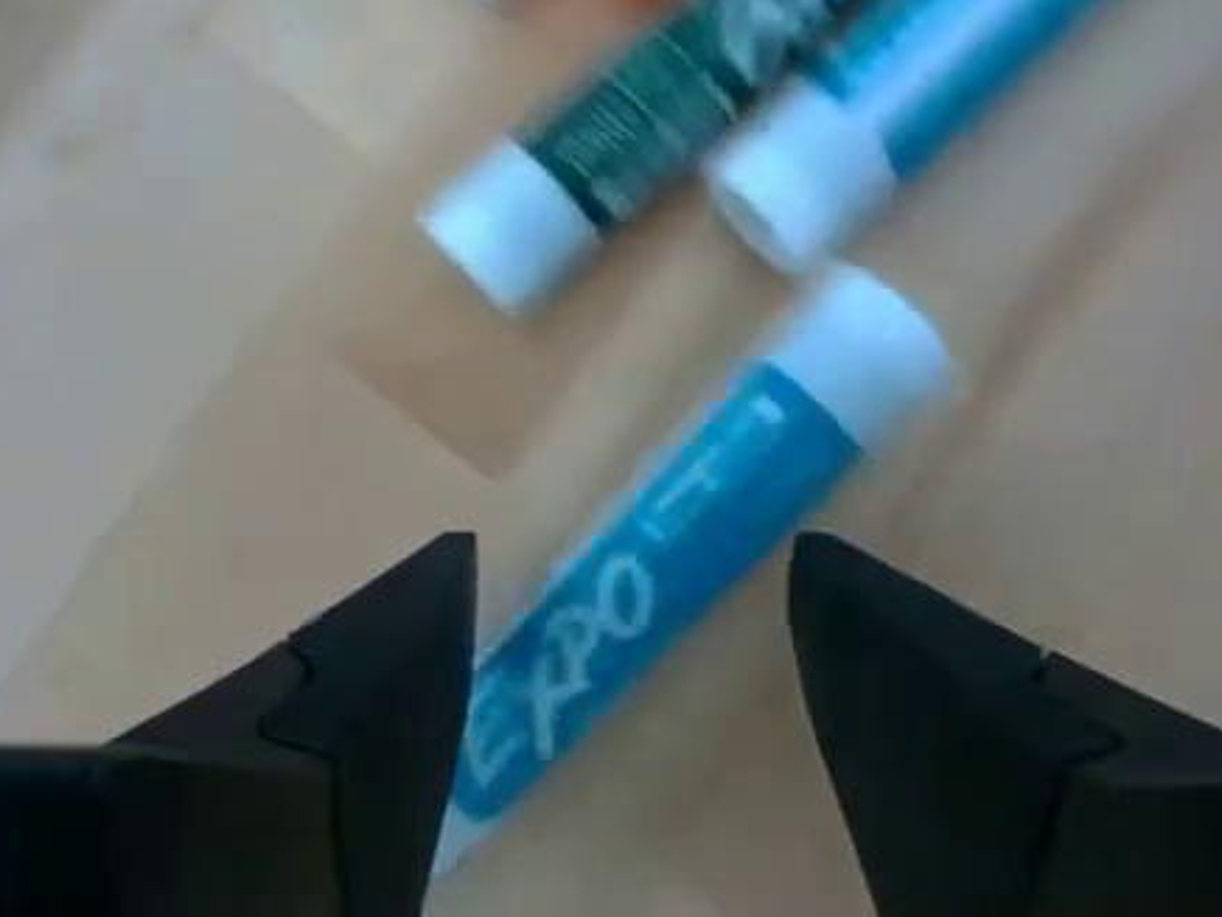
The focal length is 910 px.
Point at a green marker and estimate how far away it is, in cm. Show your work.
Location: (567, 178)
Edges: (650, 30), (733, 122)
Size in the image = sqrt((733 - 650)^2 + (122 - 30)^2) = 124 px
Actual size: about 1.6 cm
Distance = focal length * actual size / size in the image = 910 * 1.6 / 124 = 11.7 cm
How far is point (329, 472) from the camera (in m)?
0.135
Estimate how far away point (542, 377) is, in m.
0.129
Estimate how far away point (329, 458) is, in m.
0.135
